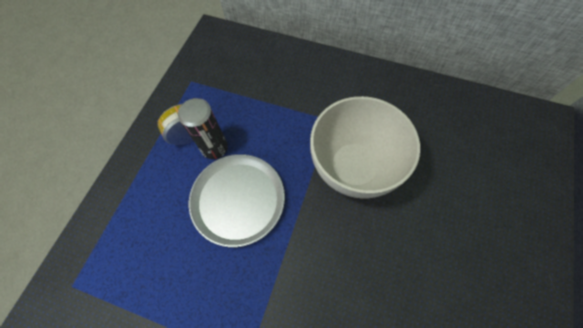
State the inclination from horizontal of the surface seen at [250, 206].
Around 0 deg
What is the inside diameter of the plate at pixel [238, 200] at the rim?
Around 17cm
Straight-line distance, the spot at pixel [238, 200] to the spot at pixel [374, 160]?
Around 27cm
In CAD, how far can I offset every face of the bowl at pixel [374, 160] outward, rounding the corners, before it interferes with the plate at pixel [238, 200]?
Around 7cm
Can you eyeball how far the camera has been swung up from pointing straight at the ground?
Around 24 deg
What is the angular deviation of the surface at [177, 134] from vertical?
Around 0 deg
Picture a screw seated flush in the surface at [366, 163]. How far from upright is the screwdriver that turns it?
Around 0 deg
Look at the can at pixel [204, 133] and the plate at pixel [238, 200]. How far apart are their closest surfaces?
Around 1cm
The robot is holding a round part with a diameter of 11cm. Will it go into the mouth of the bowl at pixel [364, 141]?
Yes
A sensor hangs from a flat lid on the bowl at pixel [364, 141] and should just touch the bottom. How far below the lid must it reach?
Around 9cm
